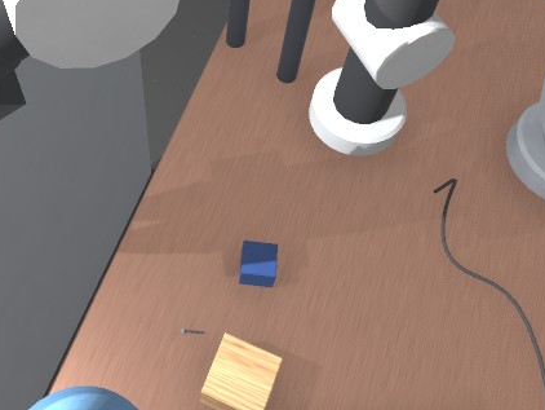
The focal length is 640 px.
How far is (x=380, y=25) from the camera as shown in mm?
567

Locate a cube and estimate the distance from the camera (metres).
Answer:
[258,264], 0.624 metres

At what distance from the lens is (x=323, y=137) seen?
719 millimetres

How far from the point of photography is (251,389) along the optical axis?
555 millimetres

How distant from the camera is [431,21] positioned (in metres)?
0.565

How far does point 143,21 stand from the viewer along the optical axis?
0.947 feet

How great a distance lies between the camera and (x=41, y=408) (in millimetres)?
346
